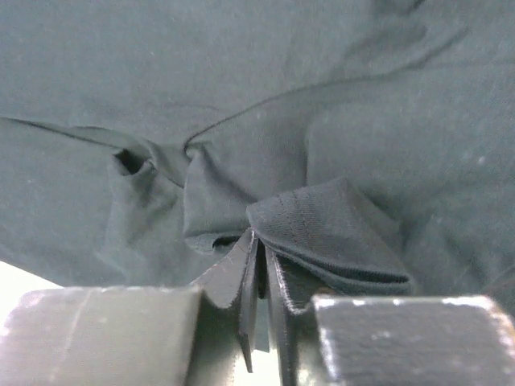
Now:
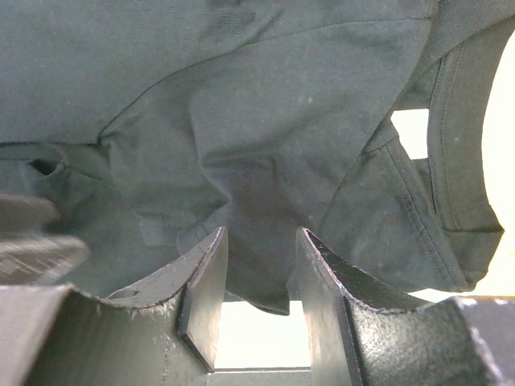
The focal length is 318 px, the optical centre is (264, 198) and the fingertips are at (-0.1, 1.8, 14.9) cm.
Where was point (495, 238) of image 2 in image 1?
out of view
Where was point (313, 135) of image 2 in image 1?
[467, 205]
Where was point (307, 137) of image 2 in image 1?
[457, 205]
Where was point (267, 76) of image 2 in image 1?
[422, 115]
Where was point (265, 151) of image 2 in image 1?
[393, 209]
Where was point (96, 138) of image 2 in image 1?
[184, 144]
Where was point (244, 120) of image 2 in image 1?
[376, 164]
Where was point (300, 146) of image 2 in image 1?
[442, 214]
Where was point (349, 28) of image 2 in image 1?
out of view
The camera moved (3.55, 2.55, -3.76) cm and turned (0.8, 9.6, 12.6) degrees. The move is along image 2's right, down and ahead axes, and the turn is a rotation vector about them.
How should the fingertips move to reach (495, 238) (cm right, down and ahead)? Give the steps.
In image 1: out of view, so can't triangulate
Estimated depth ≈ 19.6 cm
Right of the camera ≈ 14.5 cm
Down from the camera ≈ 2.5 cm
From the fingertips = (right, down, depth) - fingertips = (14.5, 2.5, 19.6) - (-0.1, 1.8, 14.9) = (14.6, 0.7, 4.7) cm
Between the fingers? no
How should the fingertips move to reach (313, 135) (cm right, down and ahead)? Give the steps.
In image 1: (467, 205)
Lens distortion: small
Without the rotation = (467, 205) rotated by (-0.8, -9.6, -12.6) degrees = (396, 173)
Disparity in x = 396 - 313 = 83 px
Pixels from centre = 396 - 264 = 132 px
Depth = (focal length × move right - pixels from centre × move ahead) / disparity = (318 × 3.55 - 132 × (-3.76)) / 83 = (1128.9 - (-496.32)) / 83 = 1625.22 / 83 = 19.6 cm
Right of the camera = (x - centre x) × depth / focal length = (313 - 264) × 19.6 / 318 = 3.0 cm
Down from the camera = (y - centre y) × depth / focal length = (135 - 198) × 19.6 / 318 = -3.9 cm
From the fingertips = (right, down, depth) - fingertips = (3.0, -3.9, 19.6) - (-0.1, 1.8, 14.9) = (3.1, -5.7, 4.7) cm
Between the fingers? no
